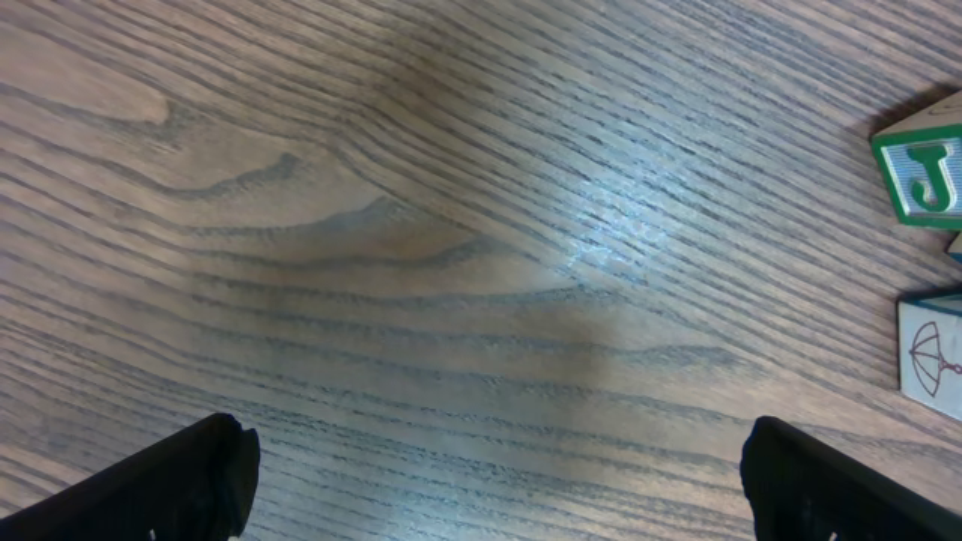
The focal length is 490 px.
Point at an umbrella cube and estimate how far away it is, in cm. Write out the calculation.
Pixel: (931, 349)
Edge pixels: (928, 298), (928, 406)
Size in the image = 406 - 298 = 108 px
Real size ~ 3.2 cm
Distance from the camera = focal length * real size / size in the image = 490 * 3.2 / 108 = 14.5 cm
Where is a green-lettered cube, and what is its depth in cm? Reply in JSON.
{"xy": [919, 170], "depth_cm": 12.9}
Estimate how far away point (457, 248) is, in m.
0.148
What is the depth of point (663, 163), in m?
0.144
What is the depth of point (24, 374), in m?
0.155
